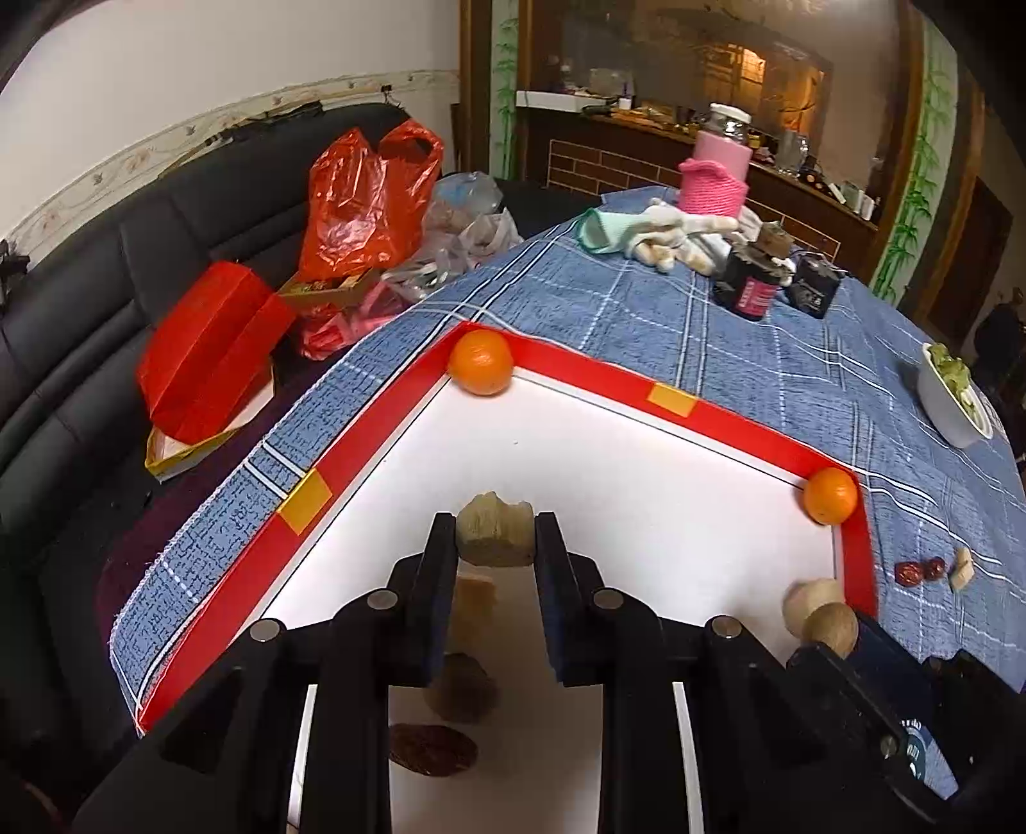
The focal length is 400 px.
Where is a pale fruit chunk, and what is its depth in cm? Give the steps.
Pixel: (495, 537)
Edge pixels: (456, 529), (534, 529)
Size in the image = 534 - 456 = 78 px
Physical size ~ 2.2 cm
Distance = focal length * physical size / size in the image = 400 * 2.2 / 78 = 11.3 cm
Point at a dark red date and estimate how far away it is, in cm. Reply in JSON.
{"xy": [433, 749], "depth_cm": 9.1}
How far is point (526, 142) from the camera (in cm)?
113.0
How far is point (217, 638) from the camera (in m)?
0.10
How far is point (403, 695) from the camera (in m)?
0.11
